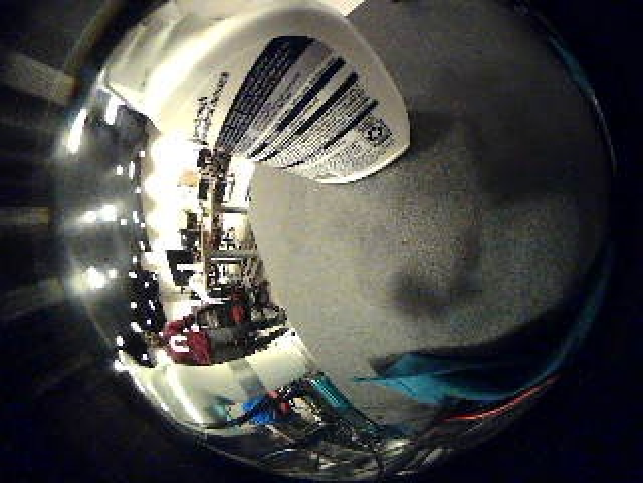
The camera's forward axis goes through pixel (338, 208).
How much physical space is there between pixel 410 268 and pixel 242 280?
140.11 inches

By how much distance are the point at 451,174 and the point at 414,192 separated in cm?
2.9

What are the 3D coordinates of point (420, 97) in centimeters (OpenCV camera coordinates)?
(6.9, -9.2, 10.3)

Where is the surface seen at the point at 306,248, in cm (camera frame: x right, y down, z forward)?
(-4.0, 5.1, 16.6)

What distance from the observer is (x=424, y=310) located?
0.273 ft

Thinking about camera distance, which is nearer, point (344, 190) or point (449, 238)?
point (449, 238)

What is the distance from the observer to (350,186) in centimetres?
13.9

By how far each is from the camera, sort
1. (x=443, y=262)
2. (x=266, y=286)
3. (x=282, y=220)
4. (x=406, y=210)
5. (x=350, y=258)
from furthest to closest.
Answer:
(x=266, y=286) → (x=282, y=220) → (x=350, y=258) → (x=406, y=210) → (x=443, y=262)

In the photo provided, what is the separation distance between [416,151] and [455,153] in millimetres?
29

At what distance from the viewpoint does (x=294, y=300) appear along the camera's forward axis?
172 mm

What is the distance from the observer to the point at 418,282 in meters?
0.090

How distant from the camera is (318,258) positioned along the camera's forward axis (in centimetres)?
15.3

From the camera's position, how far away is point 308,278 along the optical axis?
0.159 metres

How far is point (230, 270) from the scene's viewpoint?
10.435 feet

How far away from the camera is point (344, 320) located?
12.2cm

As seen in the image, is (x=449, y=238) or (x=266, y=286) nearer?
(x=449, y=238)

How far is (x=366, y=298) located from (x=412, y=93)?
0.184 metres

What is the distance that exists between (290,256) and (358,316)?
0.371ft

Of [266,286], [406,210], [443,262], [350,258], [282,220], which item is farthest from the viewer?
[266,286]

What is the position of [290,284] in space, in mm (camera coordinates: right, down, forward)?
(-68, 108, 180)

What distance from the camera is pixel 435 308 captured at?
0.079m

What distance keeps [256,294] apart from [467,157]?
2670 mm

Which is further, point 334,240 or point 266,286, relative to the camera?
point 266,286
